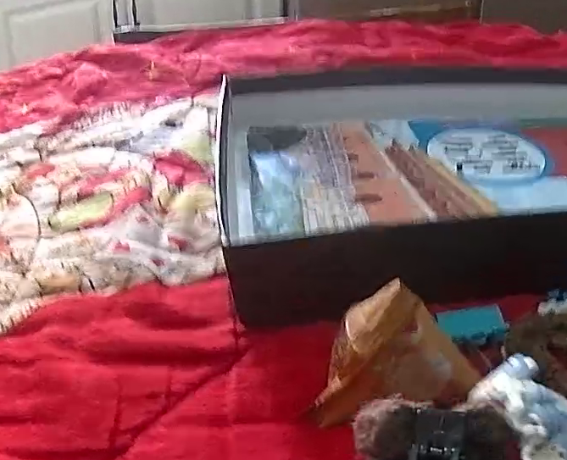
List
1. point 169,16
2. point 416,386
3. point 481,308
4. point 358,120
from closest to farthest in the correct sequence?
point 416,386, point 481,308, point 358,120, point 169,16

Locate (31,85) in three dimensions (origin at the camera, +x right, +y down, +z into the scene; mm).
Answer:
(-259, -151, 597)

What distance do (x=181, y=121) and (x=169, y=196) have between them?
123 mm

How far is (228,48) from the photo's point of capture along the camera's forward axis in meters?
0.63

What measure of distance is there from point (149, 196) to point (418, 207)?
0.15 meters

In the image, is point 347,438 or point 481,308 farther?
point 481,308

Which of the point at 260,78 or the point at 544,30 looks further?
the point at 544,30

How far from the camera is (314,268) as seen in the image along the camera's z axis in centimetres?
23.9

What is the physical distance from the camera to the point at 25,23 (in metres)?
1.72

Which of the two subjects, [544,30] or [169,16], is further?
[169,16]

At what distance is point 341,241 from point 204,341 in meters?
0.07

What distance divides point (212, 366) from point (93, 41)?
1.75 metres

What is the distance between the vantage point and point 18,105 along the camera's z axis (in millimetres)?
552

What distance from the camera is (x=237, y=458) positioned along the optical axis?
0.19 metres

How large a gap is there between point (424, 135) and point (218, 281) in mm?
180

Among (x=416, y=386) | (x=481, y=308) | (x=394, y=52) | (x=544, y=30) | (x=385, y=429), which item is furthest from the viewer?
(x=544, y=30)

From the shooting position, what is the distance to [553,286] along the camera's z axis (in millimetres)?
254

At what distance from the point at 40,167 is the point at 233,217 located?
0.632 feet

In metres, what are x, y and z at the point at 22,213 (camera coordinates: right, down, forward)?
(-0.161, -0.016, 0.365)

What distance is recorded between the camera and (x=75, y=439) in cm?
20.7

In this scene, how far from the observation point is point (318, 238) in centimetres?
23.3

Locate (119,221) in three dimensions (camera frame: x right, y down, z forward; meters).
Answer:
(-0.088, -0.007, 0.333)

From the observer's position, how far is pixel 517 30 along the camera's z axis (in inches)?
26.28
